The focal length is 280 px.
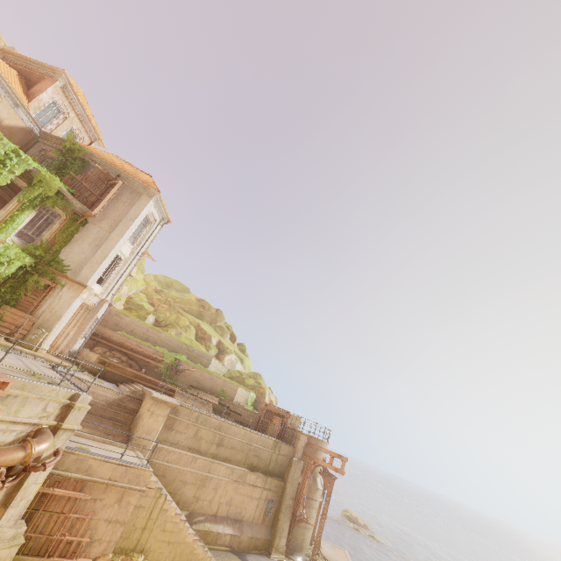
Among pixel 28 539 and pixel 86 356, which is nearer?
pixel 28 539

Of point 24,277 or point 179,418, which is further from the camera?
point 24,277

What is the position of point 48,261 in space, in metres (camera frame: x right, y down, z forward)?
(-14.44, -1.17, 17.47)

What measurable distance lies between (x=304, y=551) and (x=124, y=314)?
22162mm

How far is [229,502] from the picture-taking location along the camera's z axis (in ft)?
54.3

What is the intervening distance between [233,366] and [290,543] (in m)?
18.5

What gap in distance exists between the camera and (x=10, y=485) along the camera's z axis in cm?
846

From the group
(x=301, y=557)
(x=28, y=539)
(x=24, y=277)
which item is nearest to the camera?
(x=28, y=539)

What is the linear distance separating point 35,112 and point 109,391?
64.4 feet

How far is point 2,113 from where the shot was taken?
17578mm

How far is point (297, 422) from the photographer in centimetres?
2667

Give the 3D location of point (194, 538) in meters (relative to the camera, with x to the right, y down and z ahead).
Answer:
(-3.90, 11.67, 12.68)

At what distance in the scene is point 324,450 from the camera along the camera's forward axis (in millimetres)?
19672

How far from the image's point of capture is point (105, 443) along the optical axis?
12820 mm

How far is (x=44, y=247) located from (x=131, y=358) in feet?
31.8

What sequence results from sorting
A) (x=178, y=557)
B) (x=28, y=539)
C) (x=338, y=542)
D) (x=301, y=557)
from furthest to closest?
(x=338, y=542) > (x=301, y=557) > (x=178, y=557) > (x=28, y=539)

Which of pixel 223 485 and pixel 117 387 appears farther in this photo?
pixel 117 387

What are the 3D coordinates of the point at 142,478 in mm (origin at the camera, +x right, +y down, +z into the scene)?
(-5752, 8236, 11688)

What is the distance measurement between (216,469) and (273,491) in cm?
472

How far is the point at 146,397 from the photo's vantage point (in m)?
15.1

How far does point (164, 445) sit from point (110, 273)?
1265 cm

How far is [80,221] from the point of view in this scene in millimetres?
18594

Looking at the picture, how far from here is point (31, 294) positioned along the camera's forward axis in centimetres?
1677
